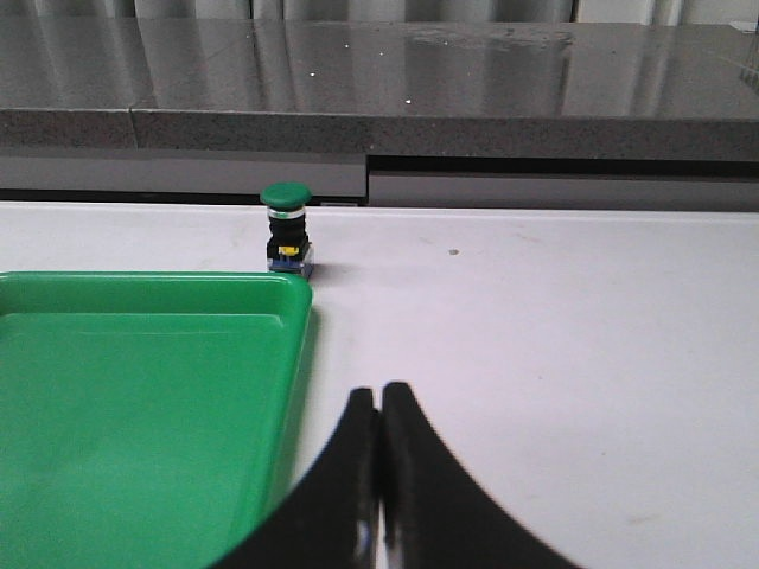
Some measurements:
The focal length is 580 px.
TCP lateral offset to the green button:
left by 73 mm
